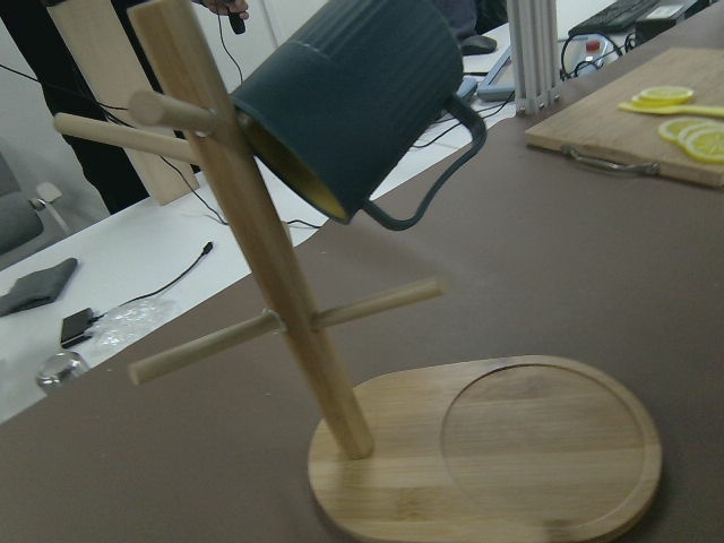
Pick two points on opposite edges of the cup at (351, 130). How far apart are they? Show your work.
True span ≈ 11.4 cm
Endpoints: (292, 189), (450, 32)
Apparent span = √((450 − 292)² + (189 − 32)²) = 223 px
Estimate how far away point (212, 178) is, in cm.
23.1
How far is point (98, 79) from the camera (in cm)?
97.4
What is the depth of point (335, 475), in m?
0.345
